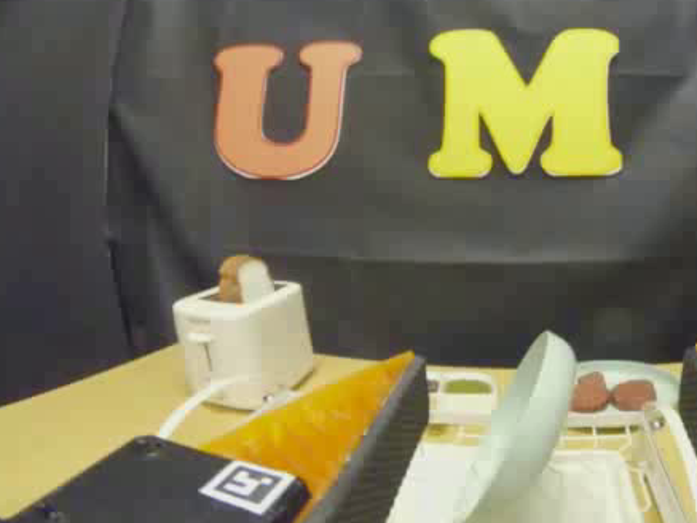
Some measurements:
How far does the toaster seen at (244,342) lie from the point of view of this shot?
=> 62.8 cm
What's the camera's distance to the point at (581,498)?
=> 38.0 cm
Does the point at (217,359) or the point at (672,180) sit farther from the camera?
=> the point at (672,180)
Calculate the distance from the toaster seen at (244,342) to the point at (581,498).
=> 41.7 cm
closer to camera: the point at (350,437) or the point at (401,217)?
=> the point at (350,437)
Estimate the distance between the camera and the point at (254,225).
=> 99.2 cm
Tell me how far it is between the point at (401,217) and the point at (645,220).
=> 43.6 cm
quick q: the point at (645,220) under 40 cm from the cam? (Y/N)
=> N
